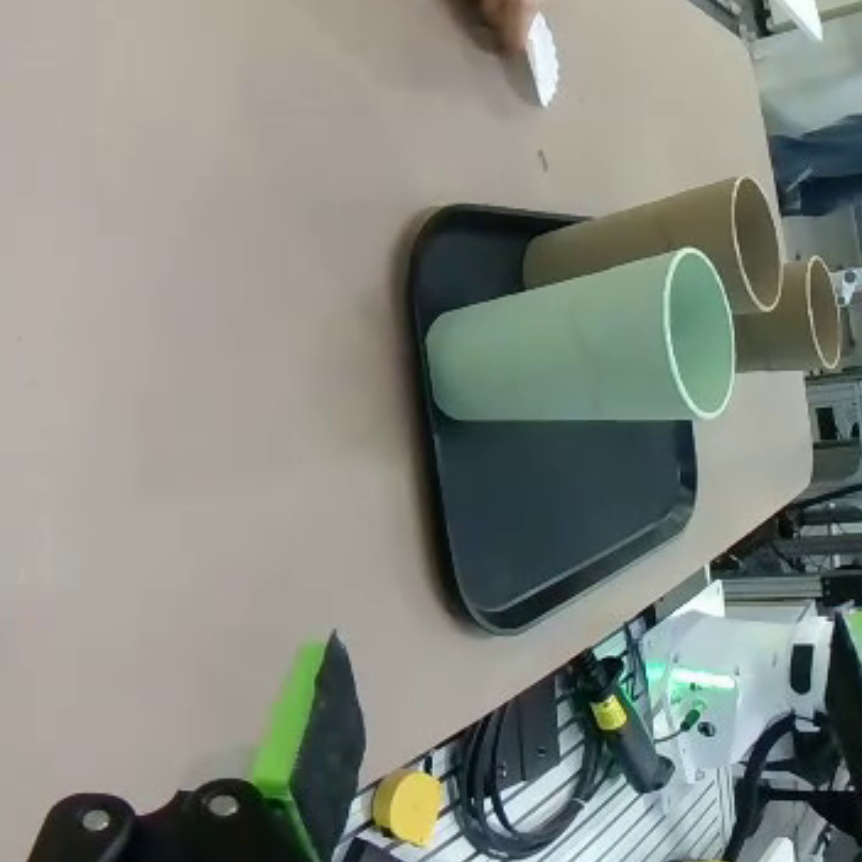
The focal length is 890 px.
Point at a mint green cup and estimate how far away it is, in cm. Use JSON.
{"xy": [629, 340], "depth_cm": 41.9}
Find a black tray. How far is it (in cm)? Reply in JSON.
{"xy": [548, 504], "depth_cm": 58.8}
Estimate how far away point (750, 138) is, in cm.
108.3
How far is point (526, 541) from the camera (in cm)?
56.0
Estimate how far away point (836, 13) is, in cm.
382.5
